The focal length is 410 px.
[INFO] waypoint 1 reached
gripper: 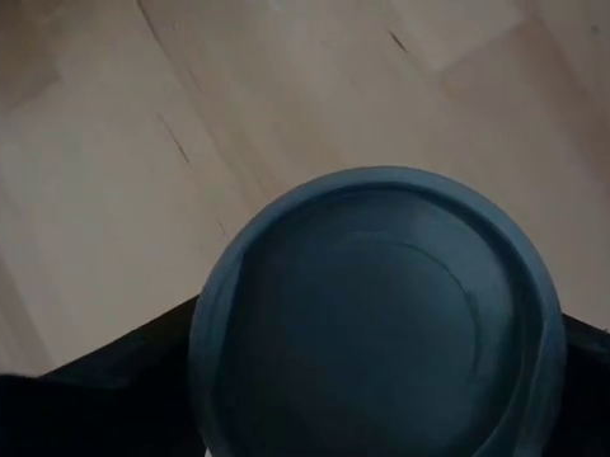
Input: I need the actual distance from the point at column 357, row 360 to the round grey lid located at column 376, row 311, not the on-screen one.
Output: 1.0 cm
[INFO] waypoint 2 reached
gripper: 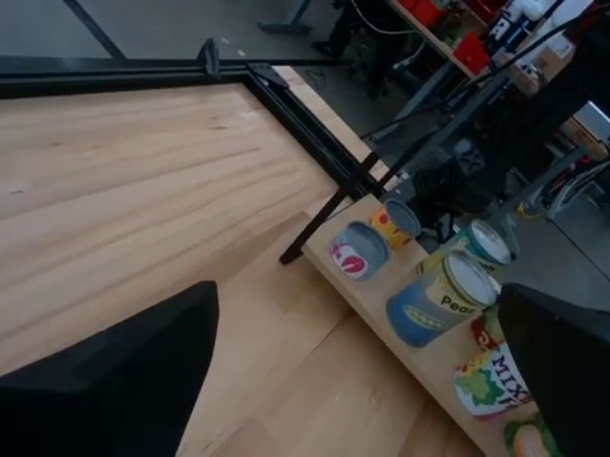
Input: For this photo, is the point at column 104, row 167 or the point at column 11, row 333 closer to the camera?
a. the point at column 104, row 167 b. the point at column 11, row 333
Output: b
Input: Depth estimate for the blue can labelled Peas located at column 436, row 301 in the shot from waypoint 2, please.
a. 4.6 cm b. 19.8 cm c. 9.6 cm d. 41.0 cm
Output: d
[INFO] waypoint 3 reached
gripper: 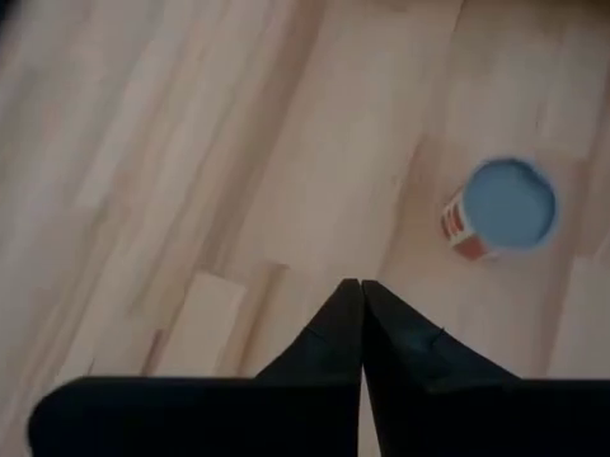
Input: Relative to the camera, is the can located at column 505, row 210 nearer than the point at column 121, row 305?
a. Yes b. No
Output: a
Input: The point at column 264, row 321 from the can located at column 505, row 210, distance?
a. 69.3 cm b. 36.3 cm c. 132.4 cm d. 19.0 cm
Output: d
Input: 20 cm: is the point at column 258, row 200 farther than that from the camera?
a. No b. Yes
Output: b
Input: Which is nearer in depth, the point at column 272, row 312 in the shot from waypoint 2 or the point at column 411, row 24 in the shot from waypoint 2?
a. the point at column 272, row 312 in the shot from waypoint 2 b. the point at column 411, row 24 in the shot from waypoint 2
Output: a
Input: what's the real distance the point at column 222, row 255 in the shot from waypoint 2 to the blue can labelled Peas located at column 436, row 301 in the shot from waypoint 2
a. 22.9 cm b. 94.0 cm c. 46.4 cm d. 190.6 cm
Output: a
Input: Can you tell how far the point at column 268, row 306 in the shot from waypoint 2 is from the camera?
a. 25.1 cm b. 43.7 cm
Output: b
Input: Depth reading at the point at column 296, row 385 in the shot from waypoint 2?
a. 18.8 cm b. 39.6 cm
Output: b
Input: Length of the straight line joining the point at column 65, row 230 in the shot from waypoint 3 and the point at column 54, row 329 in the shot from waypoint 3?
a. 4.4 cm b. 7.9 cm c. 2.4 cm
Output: b
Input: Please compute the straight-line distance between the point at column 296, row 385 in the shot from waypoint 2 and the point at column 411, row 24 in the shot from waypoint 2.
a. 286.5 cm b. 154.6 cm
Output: a
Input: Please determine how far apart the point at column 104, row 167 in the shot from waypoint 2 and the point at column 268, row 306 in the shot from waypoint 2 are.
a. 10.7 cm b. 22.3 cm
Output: b
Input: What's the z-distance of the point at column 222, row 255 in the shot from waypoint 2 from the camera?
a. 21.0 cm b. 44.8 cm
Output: b
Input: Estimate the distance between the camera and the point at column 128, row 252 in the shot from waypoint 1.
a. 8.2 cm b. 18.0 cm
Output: b
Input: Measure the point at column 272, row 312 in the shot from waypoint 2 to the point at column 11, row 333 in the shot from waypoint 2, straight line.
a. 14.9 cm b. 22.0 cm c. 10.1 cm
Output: b
